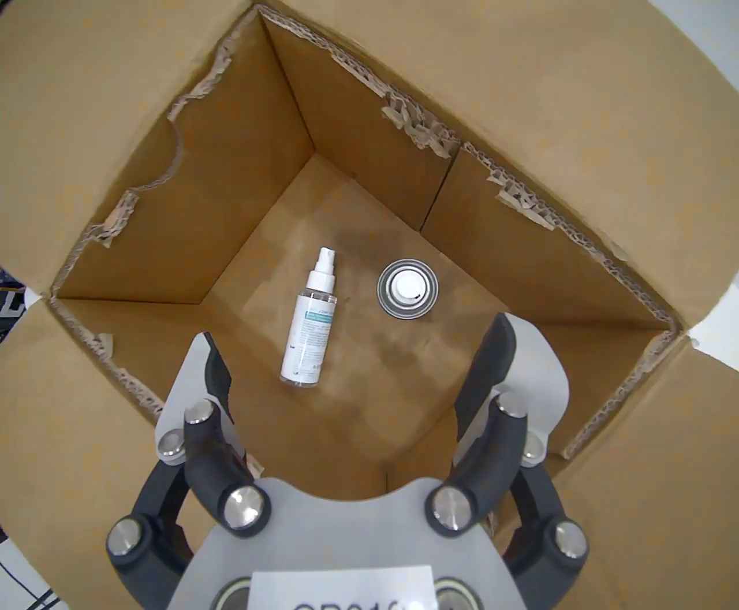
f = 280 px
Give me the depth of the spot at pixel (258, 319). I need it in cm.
I'd estimate 31.7cm.

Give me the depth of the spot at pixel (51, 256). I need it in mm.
I'd estimate 172mm.

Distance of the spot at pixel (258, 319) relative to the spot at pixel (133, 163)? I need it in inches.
It comes to 7.3in.

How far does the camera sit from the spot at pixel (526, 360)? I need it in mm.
Maybe 82mm.

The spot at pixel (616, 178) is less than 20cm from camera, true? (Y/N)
Y

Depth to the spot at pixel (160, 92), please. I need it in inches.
The depth is 6.4in.

